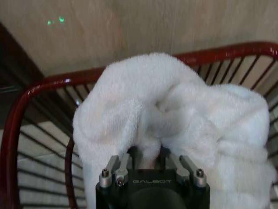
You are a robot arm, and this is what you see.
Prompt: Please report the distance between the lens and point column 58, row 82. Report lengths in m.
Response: That's 0.228m.

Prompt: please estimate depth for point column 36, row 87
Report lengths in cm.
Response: It's 22.6cm away.

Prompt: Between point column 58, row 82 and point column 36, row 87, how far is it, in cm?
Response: Roughly 3.6cm in a straight line.

